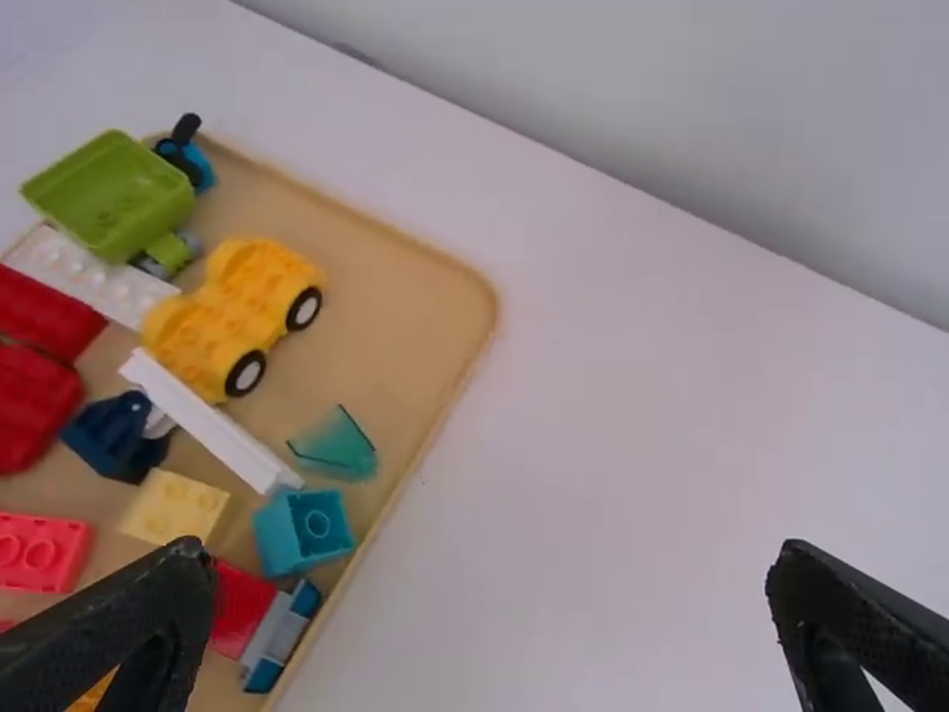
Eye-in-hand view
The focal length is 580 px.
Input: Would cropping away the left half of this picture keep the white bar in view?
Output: no
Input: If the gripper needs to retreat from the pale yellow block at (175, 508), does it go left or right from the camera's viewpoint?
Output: right
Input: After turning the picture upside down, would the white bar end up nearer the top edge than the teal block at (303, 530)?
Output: no
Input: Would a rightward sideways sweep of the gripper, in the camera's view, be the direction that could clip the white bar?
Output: no
